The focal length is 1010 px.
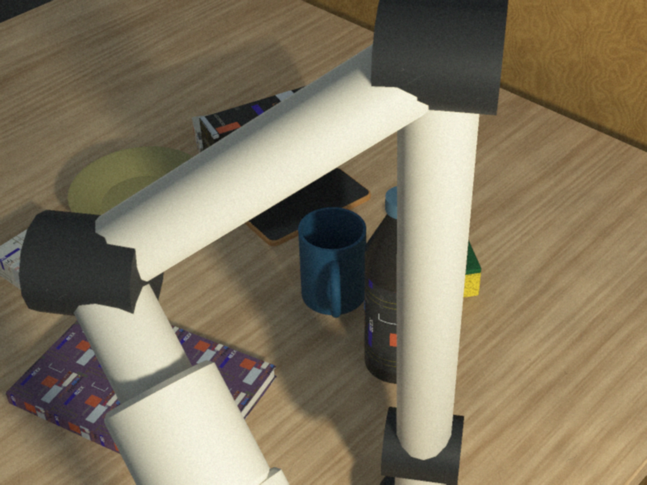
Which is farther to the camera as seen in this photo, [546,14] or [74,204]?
[546,14]

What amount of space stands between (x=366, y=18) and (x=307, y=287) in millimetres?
669

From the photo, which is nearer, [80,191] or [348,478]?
[348,478]

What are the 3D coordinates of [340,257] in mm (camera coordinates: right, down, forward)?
(17, 14, 976)

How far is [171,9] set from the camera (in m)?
1.52

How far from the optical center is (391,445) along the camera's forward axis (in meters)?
0.75

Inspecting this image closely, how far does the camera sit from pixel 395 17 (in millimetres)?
454

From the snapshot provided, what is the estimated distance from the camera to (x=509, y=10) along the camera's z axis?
1.35 metres

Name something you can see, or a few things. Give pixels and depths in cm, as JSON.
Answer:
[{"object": "mug", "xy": [332, 265], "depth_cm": 96.9}, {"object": "phone", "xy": [305, 201], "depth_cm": 115.3}]

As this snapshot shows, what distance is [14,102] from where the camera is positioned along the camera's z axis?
1.34 meters

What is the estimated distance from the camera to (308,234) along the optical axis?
1.02 m

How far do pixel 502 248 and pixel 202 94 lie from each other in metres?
0.48

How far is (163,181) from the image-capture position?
49.9 cm

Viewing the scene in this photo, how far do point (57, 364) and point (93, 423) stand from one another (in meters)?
0.09

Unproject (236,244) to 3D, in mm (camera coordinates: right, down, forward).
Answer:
(-95, 2, 1113)

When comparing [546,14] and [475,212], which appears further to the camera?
[546,14]

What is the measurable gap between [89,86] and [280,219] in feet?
1.32

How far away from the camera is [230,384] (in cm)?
94.0
